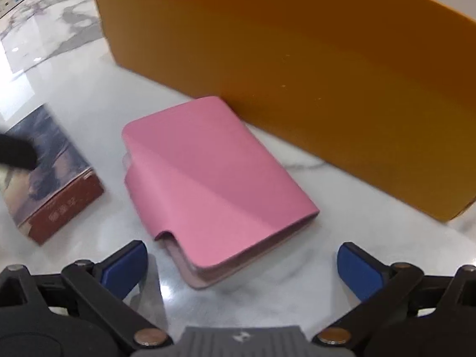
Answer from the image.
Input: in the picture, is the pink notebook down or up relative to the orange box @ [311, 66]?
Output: Down
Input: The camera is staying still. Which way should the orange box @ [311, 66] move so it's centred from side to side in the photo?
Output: Left
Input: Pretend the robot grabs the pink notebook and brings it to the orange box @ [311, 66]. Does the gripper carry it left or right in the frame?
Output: Right
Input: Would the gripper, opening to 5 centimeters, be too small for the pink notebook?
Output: Yes
